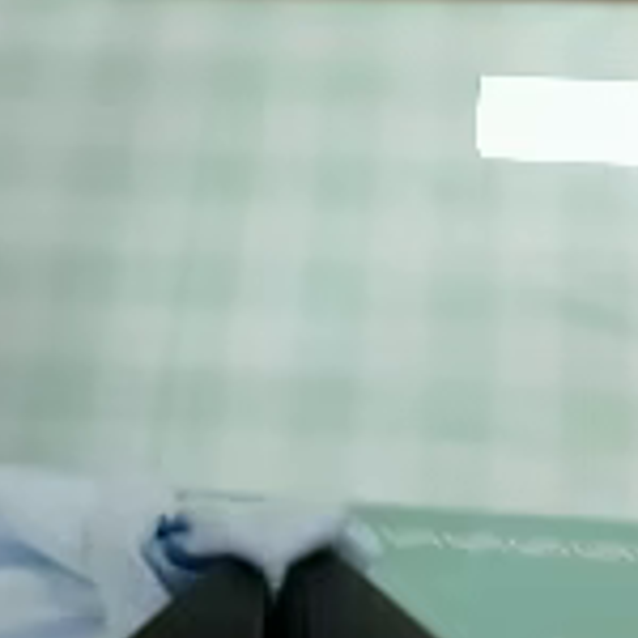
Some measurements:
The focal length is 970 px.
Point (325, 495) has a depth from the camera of 22 inches.
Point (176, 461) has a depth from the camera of 22 inches.
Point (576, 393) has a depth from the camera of 23 inches.
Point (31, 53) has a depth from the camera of 26 inches.
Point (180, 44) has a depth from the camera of 27 inches.
